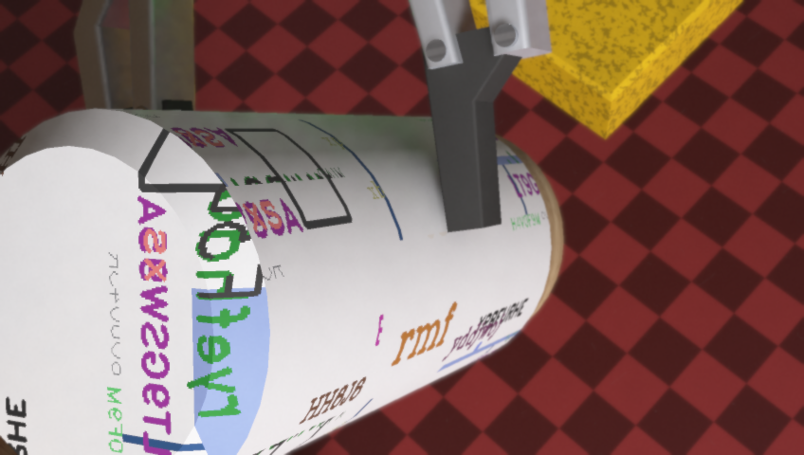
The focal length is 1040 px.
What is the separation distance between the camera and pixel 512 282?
248 mm

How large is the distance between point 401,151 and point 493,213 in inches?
0.92

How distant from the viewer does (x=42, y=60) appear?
55.78 inches

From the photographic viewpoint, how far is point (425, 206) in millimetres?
212

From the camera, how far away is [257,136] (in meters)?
0.18

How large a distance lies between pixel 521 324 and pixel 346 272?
10.4 cm

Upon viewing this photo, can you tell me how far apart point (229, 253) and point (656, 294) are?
107.7 cm

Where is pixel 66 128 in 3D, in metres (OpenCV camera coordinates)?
(-0.055, -0.016, 0.170)

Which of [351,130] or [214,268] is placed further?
[351,130]

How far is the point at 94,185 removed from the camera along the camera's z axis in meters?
0.16

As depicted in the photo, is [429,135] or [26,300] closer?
[26,300]

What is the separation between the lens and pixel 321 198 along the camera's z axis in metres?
0.18

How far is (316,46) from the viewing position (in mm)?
1387

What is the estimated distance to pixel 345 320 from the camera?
17.8 centimetres

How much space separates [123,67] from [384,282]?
107 mm

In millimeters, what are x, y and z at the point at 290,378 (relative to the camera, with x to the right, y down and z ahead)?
(-18, 24, 166)

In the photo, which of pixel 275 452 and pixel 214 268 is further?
pixel 275 452
